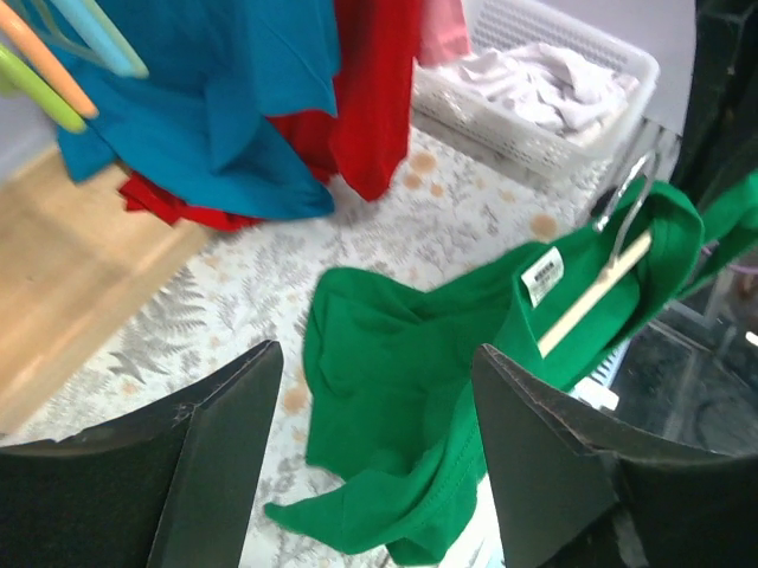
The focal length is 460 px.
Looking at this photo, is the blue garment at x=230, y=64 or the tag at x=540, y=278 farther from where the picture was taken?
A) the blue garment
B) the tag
A) the blue garment
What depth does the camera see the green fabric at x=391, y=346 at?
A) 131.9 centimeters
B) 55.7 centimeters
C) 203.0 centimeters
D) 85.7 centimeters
B) 55.7 centimeters
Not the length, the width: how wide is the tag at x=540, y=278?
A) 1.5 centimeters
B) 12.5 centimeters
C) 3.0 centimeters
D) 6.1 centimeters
C) 3.0 centimeters
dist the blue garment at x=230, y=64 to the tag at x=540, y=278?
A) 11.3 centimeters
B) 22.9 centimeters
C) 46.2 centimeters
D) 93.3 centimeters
C) 46.2 centimeters
